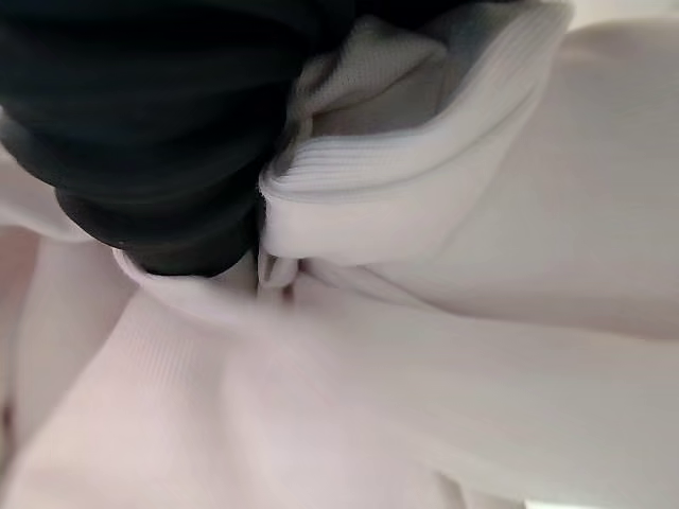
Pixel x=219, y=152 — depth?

6.1 cm

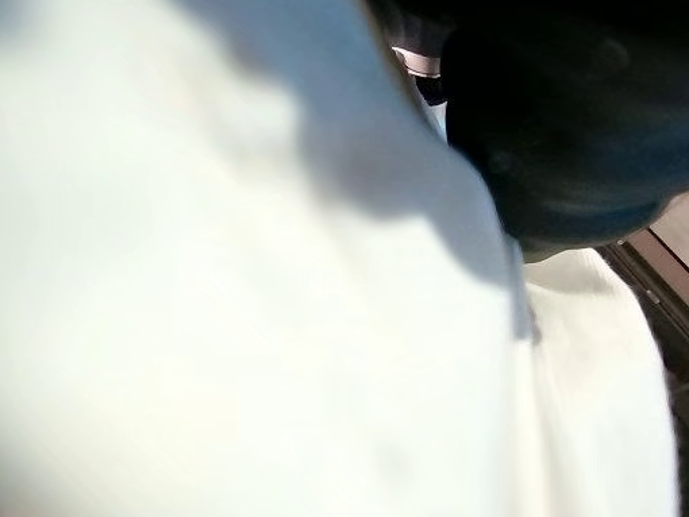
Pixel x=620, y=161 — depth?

6.5 cm

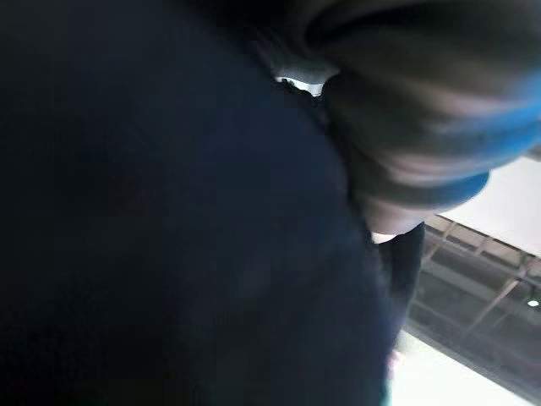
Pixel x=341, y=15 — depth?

7.9 cm

